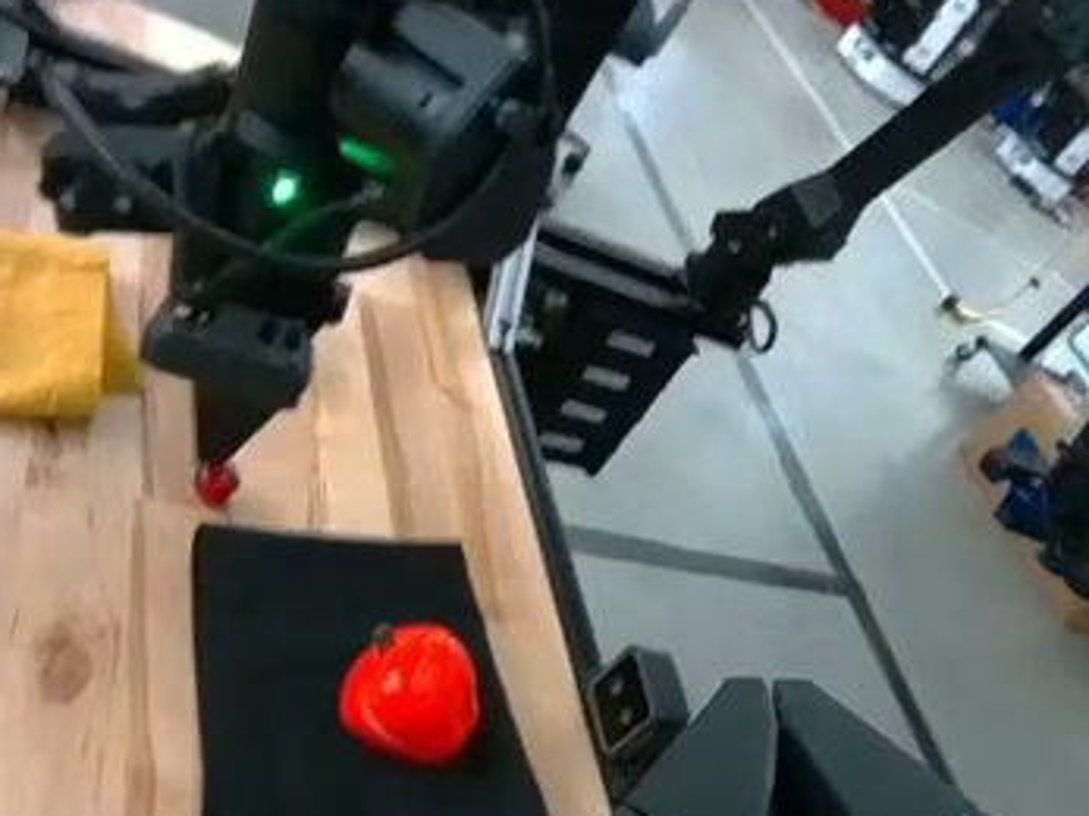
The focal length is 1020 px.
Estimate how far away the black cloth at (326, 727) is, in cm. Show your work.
Real span ≈ 13.8 cm
Edges: (203, 731), (513, 722)
Span in pixels = √((513 − 203)² + (731 − 722)²) = 310 px
Depth = focal length × real span ÷ span in pixels = 1020 × 13.8 ÷ 310 = 45.4 cm
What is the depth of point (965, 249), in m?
4.992
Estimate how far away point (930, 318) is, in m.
4.265
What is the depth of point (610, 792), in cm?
53.5
